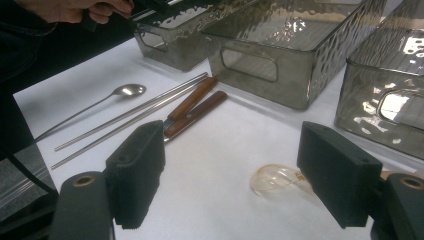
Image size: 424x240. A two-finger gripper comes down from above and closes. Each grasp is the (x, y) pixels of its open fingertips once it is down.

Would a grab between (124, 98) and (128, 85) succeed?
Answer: Yes

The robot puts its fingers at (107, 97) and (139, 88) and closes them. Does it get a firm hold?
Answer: No

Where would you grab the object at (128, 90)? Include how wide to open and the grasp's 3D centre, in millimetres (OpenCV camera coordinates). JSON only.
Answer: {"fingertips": [[125, 100], [134, 82]], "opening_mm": 50, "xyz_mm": [-132, -48, 354]}

